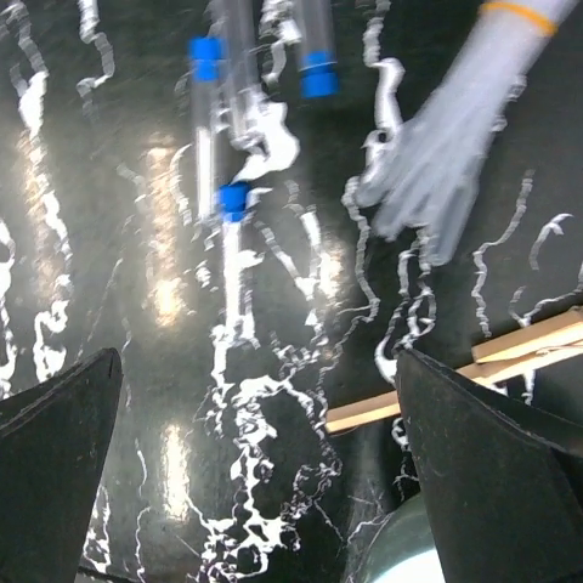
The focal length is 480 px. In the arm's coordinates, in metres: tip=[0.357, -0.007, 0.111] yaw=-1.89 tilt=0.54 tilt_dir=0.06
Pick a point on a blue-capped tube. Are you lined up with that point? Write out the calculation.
Blue-capped tube: at (315, 21)
Going straight down, the gripper lands at: (303, 262)
Error right in the picture ≈ 0.003 m
Error up in the picture ≈ 0.108 m
Picture right, in the arm's axes = (cos(yaw), sin(yaw)) = (cos(-1.89), sin(-1.89)) = (-0.314, -0.949)
Picture up, in the arm's axes = (-sin(yaw), cos(yaw)) = (0.949, -0.314)
Move = error right × picture right + error up × picture up = 0.003 × (-0.314, -0.949) + 0.108 × (0.949, -0.314) = (0.102, -0.037) m
Goal = tip + move = (0.357, -0.007) + (0.102, -0.037) = (0.459, -0.044) m
Distance to move = √(0.102² + (-0.037)²) = 0.109 m
Lined up (within 0.02 m)? 0.109 ≥ 0.02, so no
